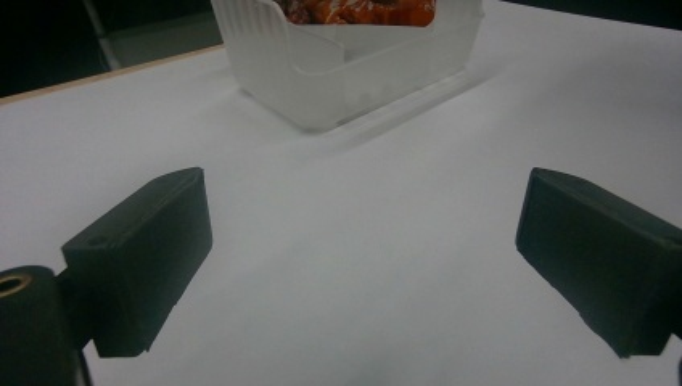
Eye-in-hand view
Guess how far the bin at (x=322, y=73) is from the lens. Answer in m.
Around 0.244 m.
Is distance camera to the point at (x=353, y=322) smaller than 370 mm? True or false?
True
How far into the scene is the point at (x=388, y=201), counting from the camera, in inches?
It's 8.5 in away.
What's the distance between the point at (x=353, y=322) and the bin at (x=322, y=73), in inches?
It's about 6.6 in.
